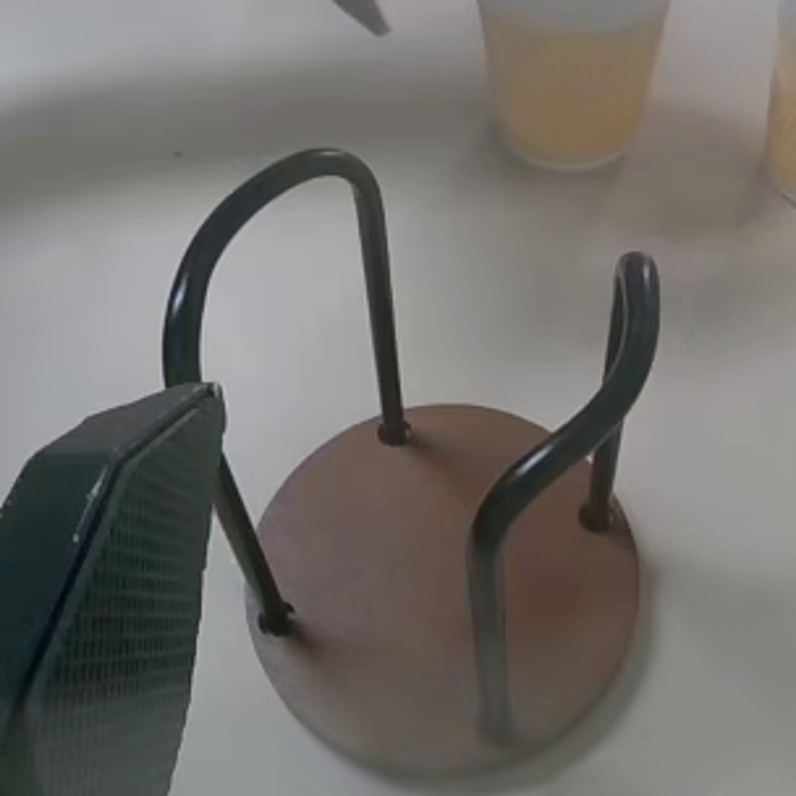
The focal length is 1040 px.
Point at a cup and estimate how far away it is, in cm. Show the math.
Position in the image: (574, 6)
Edge pixels: (483, 18), (663, 18)
Apparent size = 663 - 483 = 180 px
Physical size ~ 5.7 cm
Distance from the camera = focal length * physical size / apparent size = 1040 * 5.7 / 180 = 32.9 cm
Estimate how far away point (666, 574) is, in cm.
27.1
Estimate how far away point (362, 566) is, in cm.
26.9
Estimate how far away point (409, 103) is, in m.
0.396
